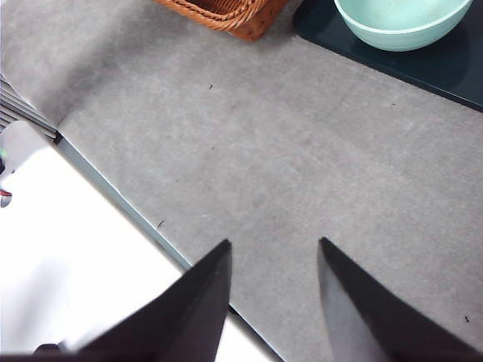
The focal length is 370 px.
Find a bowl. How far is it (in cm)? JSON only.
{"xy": [407, 1], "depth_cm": 37.3}
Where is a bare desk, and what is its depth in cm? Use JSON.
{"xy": [334, 171], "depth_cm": 33.4}
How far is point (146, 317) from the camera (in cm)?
7.7
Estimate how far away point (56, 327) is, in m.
0.37
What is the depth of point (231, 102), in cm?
40.4
